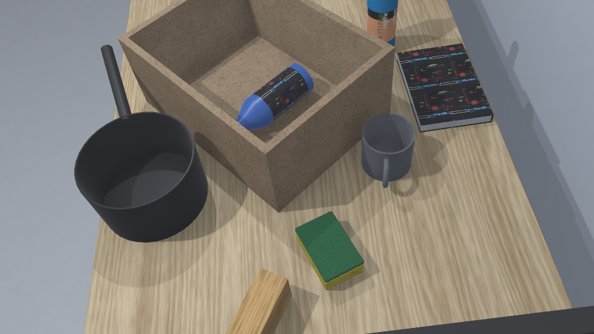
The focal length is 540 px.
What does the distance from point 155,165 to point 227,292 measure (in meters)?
0.301

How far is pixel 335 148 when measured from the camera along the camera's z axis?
95.7 cm

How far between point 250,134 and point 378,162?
231 millimetres

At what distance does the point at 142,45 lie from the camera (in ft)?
3.337

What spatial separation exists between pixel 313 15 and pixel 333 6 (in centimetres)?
27.0

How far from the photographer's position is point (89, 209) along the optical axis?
6.788 feet

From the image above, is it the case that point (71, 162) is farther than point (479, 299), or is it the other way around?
point (71, 162)

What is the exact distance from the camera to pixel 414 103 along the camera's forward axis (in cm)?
102.6

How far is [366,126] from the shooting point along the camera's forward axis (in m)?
0.937

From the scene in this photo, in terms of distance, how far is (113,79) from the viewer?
98.0cm

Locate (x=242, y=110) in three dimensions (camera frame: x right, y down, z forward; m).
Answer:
(-0.102, -0.106, 1.009)

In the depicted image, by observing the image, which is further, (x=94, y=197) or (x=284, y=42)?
(x=284, y=42)

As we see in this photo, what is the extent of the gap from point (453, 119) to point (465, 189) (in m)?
0.141

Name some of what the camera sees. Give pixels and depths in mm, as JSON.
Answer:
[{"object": "bottle", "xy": [275, 97], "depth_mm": 1012}, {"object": "mug", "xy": [387, 140], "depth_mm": 997}, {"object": "book", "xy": [443, 88], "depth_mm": 1042}, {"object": "pot", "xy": [141, 170], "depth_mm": 1012}]

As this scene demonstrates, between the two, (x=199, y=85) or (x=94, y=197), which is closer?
(x=94, y=197)

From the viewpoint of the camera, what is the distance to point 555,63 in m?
1.137

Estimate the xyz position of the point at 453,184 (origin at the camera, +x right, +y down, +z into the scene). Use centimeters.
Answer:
(27.2, 3.1, 93.9)

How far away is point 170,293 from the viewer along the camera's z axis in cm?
86.7
